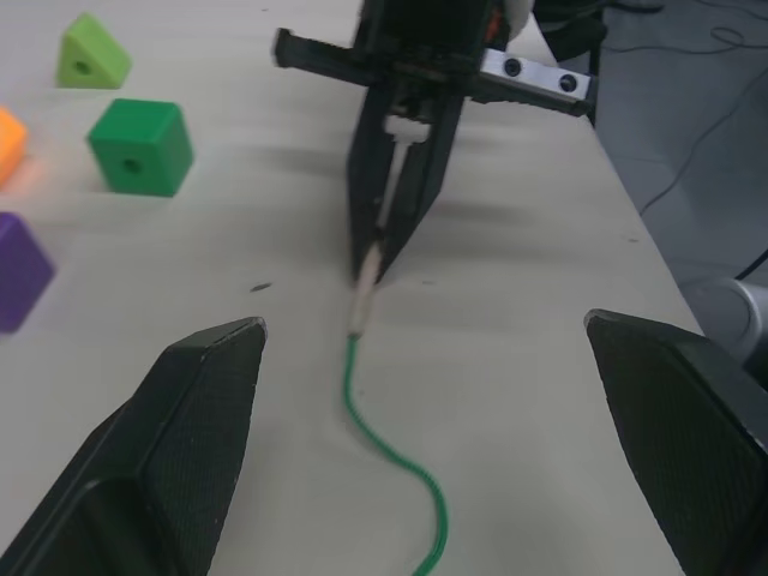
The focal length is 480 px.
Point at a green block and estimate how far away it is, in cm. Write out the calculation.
Location: (139, 141)
Edges: (88, 143), (192, 151)
Apparent size = sqrt((192 - 88)**2 + (151 - 143)**2) = 104 px
Actual size ~ 4.1 cm
Distance from the camera = focal length * actual size / apparent size = 480 * 4.1 / 104 = 18.9 cm
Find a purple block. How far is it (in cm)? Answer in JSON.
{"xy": [25, 267], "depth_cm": 15.8}
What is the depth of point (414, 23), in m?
0.149
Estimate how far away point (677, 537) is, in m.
0.071
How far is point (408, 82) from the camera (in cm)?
16.7
